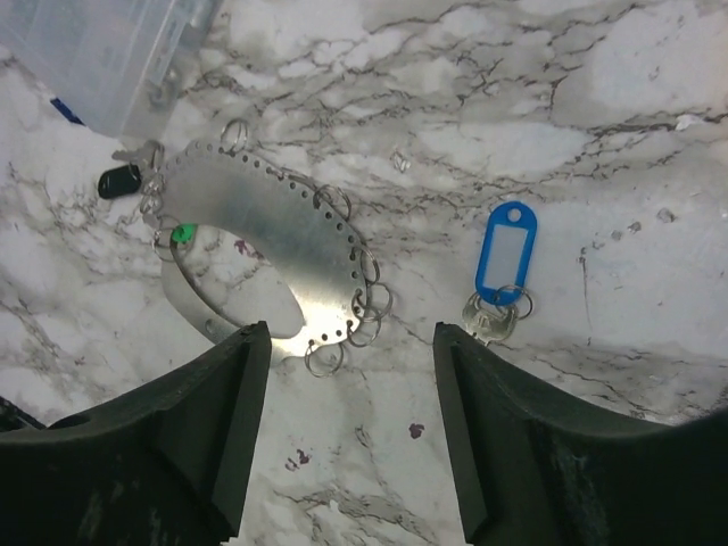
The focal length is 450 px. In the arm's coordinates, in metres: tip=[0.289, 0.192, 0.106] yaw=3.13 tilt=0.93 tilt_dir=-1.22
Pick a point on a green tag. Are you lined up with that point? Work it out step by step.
Green tag: at (183, 233)
Going straight down, the gripper lands at: (432, 309)
Offset right in the image ≈ -0.170 m
Offset up in the image ≈ 0.046 m
Image right, in the arm's axes = (cos(yaw), sin(yaw)) = (cos(3.13), sin(3.13)) = (-1.000, 0.012)
Image up, in the arm's axes = (-sin(yaw), cos(yaw)) = (-0.012, -1.000)
Move = offset right × image right + offset up × image up = -0.170 × (-1.000, 0.012) + 0.046 × (-0.012, -1.000) = (0.169, -0.048) m
New position = tip + move = (0.289, 0.192) + (0.169, -0.048) = (0.458, 0.144) m
Distance to move = √(0.169² + (-0.048)²) = 0.176 m
Lined up (within 0.02 m)? 0.176 ≥ 0.02, so no
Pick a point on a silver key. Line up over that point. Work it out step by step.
Silver key: at (489, 327)
Going straight down, the gripper lands at: (432, 309)
Offset right in the image ≈ 0.028 m
Offset up in the image ≈ -0.008 m
Image right, in the arm's axes = (cos(yaw), sin(yaw)) = (cos(3.13), sin(3.13)) = (-1.000, 0.012)
Image up, in the arm's axes = (-sin(yaw), cos(yaw)) = (-0.012, -1.000)
Move = offset right × image right + offset up × image up = 0.028 × (-1.000, 0.012) + (-0.008) × (-0.012, -1.000) = (-0.028, 0.008) m
New position = tip + move = (0.289, 0.192) + (-0.028, 0.008) = (0.261, 0.200) m
Distance to move = √((-0.028)² + 0.008²) = 0.029 m
Already lined up (within 0.02 m)? 0.029 ≥ 0.02, so no
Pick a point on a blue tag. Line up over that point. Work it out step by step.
Blue tag: at (512, 222)
Going straight down, the gripper lands at: (432, 309)
Offset right in the image ≈ 0.040 m
Offset up in the image ≈ 0.041 m
Image right, in the arm's axes = (cos(yaw), sin(yaw)) = (cos(3.13), sin(3.13)) = (-1.000, 0.012)
Image up, in the arm's axes = (-sin(yaw), cos(yaw)) = (-0.012, -1.000)
Move = offset right × image right + offset up × image up = 0.040 × (-1.000, 0.012) + 0.041 × (-0.012, -1.000) = (-0.040, -0.041) m
New position = tip + move = (0.289, 0.192) + (-0.040, -0.041) = (0.249, 0.151) m
Distance to move = √((-0.040)² + (-0.041)²) = 0.057 m
Already lined up (within 0.02 m)? 0.057 ≥ 0.02, so no
